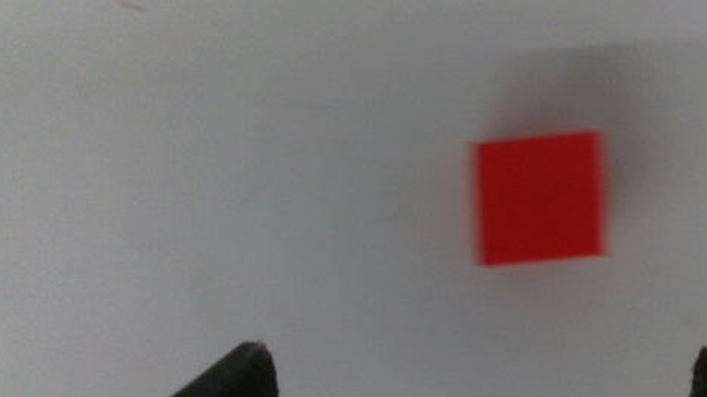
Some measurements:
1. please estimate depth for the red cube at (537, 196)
roughly 25.1 centimeters
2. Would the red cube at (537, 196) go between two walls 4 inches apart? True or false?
true
